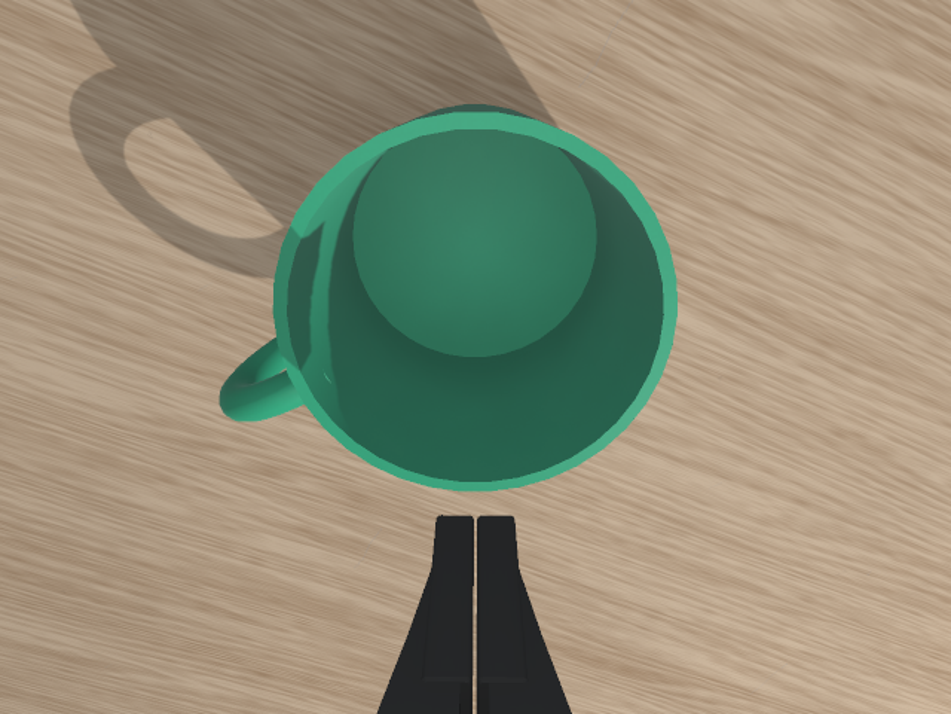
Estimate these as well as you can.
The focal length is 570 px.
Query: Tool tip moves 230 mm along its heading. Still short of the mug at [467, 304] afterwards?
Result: no
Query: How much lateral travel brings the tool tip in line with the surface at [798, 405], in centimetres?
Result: right 13 cm
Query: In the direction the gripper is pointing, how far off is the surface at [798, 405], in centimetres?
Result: 10 cm
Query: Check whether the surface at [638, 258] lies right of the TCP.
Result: yes
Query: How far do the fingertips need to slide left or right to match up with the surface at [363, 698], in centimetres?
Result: left 6 cm
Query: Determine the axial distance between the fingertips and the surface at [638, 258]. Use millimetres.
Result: 45 mm
